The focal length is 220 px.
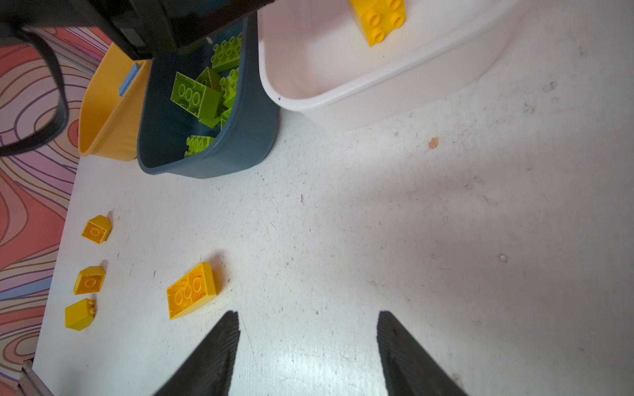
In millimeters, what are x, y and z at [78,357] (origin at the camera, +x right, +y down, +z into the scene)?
(-385, 256, 377)

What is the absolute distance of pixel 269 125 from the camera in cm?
20.9

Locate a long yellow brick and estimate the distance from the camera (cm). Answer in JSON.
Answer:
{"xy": [191, 289], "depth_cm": 22.6}

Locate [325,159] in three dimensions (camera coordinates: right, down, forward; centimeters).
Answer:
(1.9, -3.2, 19.7)

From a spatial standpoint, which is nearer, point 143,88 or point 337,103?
point 337,103

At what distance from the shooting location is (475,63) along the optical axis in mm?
126

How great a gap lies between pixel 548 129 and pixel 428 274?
103 millimetres

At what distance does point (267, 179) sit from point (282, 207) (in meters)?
0.04

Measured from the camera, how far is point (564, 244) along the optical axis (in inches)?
4.51

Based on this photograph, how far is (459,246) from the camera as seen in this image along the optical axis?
13.6 centimetres

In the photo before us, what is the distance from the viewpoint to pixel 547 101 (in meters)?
0.13

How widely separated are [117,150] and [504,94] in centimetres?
48.5

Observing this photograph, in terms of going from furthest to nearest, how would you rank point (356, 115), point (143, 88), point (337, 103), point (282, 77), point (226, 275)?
1. point (143, 88)
2. point (226, 275)
3. point (282, 77)
4. point (356, 115)
5. point (337, 103)

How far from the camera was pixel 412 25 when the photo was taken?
177 mm

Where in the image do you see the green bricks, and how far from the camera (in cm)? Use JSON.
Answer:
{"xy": [195, 96], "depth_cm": 24.4}

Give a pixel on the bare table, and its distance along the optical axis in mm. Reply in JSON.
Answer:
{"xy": [411, 223], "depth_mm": 153}

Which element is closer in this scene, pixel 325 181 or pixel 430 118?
pixel 430 118

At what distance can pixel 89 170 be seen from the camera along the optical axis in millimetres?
522

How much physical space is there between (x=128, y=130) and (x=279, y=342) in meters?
0.36

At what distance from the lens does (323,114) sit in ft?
0.48
